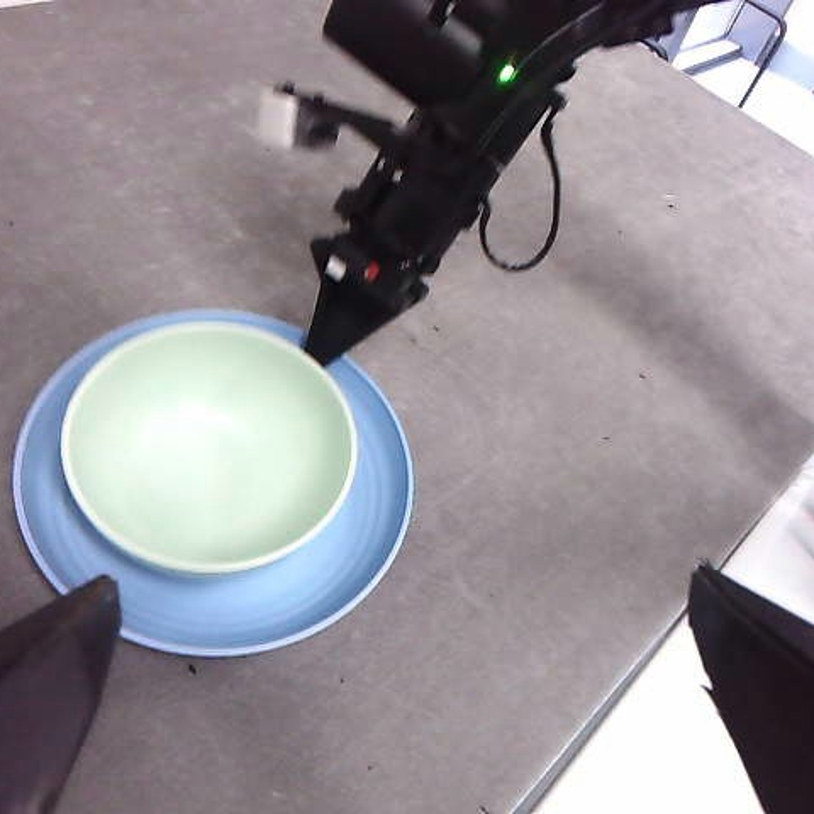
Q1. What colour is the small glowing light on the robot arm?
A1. Bright green

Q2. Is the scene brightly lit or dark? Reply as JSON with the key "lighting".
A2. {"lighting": "bright"}

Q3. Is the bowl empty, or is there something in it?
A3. The bowl is empty.

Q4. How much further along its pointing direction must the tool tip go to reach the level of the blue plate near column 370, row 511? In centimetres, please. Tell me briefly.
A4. 29.4 cm.

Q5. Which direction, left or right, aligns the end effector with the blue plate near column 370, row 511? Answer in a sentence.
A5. I'm going with left.

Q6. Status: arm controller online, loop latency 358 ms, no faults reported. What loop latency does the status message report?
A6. The reported loop latency is 358 ms.

